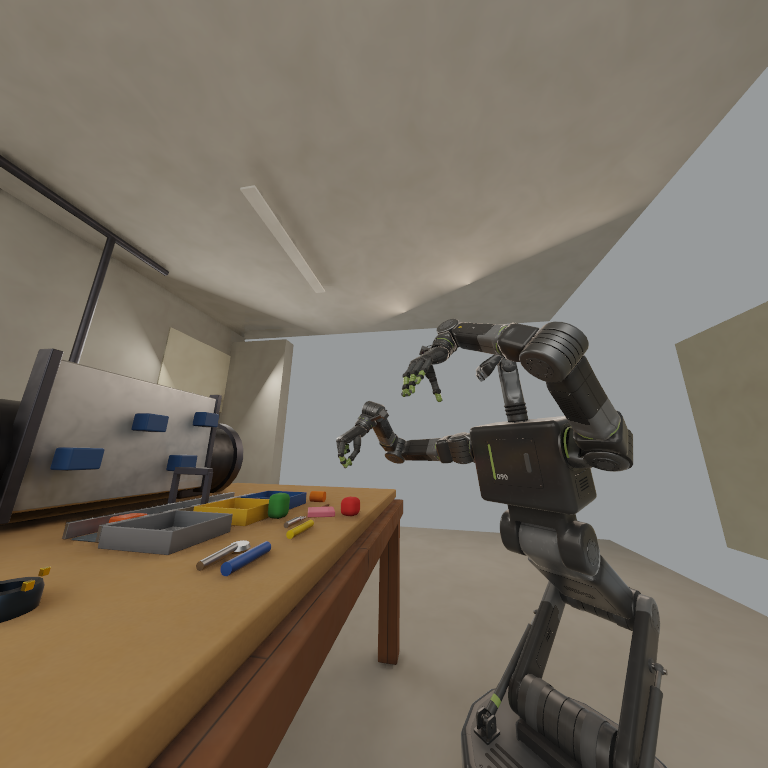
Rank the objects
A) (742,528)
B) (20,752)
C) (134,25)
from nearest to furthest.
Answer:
1. (20,752)
2. (134,25)
3. (742,528)

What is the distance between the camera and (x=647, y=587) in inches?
87.83

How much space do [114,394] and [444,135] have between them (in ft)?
7.36

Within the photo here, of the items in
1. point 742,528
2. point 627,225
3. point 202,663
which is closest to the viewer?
point 202,663

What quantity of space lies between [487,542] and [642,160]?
3.76 meters

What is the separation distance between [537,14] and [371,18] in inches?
30.42

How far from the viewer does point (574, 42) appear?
136.8 cm

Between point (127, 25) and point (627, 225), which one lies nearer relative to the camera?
point (127, 25)

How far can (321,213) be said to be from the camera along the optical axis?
2371 millimetres

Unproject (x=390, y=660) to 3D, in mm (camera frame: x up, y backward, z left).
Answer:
(-1368, -1366, -32)

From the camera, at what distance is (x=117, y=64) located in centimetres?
147.5

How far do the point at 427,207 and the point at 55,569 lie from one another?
2.71 metres

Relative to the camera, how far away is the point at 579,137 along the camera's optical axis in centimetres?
177.3

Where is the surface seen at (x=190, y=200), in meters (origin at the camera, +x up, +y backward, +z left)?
(1.509, -2.270, 1.591)

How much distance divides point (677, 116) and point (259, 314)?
4.43 m

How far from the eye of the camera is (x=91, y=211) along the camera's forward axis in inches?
94.19

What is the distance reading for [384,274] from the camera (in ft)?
10.37

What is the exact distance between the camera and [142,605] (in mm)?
380

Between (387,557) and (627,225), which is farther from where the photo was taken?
(627,225)

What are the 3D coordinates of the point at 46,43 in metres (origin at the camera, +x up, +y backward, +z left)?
(1.731, -1.403, 1.716)

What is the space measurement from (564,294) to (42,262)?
5.38 m

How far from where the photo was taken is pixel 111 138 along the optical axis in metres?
1.83

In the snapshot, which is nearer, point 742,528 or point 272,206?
point 272,206
